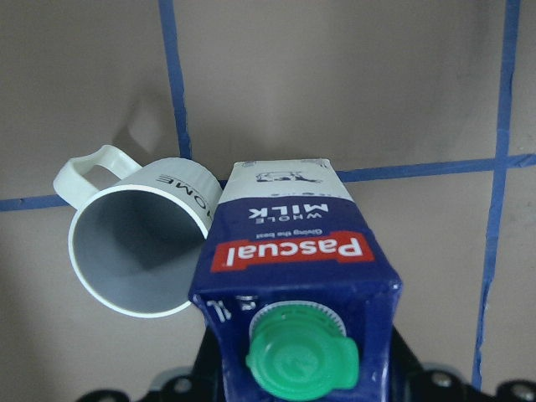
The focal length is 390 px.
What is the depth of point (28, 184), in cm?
30.7
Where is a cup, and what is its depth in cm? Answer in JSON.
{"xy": [138, 232], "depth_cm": 30.2}
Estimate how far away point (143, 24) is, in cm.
27.3
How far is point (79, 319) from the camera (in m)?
0.343
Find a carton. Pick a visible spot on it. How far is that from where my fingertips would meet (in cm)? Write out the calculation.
Where the fingertips would meet: at (298, 341), depth ~ 16.0 cm
Carton: at (296, 288), depth ~ 11.5 cm
Ahead = object depth - fingertip depth = 11.5 - 16.0 = -4.5 cm
Right of the fingertips ~ -0.4 cm
Down from the fingertips ~ -3.2 cm
Straight-line distance = sqrt(ahead**2 + right**2 + down**2) = sqrt((-4.5)**2 + (-0.4)**2 + (-3.2)**2) = 5.5 cm
